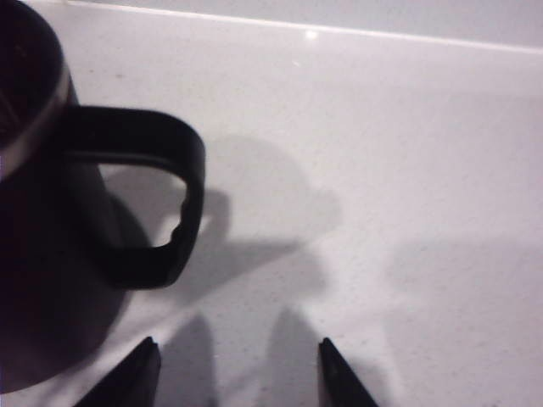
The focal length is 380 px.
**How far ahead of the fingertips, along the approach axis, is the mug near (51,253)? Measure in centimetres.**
1.6 cm

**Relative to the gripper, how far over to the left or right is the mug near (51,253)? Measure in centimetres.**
Left 5.0 cm

